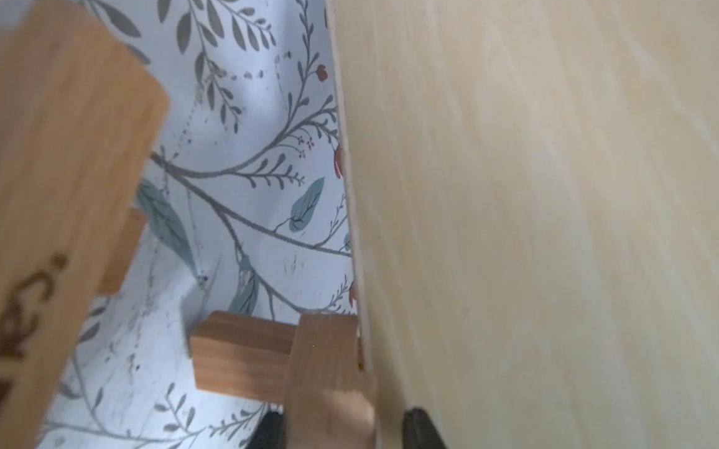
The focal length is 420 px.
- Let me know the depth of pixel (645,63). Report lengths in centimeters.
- approx. 10.0 cm
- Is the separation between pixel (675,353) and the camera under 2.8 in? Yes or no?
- no
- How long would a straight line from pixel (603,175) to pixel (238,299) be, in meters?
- approx. 0.117 m
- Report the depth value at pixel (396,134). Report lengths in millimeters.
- approx. 115 mm
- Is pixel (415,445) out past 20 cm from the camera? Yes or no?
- no
